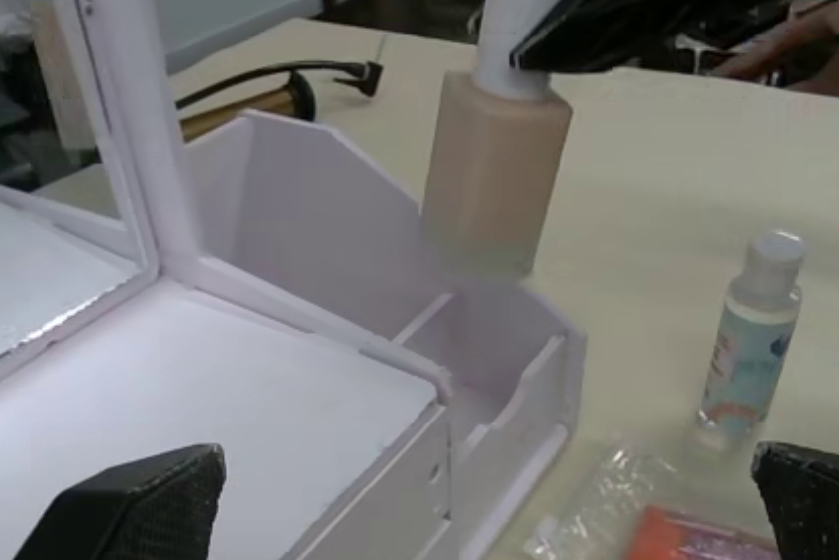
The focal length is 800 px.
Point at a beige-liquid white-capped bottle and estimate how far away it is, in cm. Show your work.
Position in the image: (502, 122)
Edge pixels: (443, 88), (570, 111)
Apparent size = √((570 - 443)² + (111 - 88)²) = 129 px
Physical size ≈ 4.4 cm
Distance = focal length · physical size / apparent size = 800 · 4.4 / 129 = 27.3 cm
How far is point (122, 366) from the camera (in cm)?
26.4
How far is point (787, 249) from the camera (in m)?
0.33
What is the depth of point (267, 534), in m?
0.21
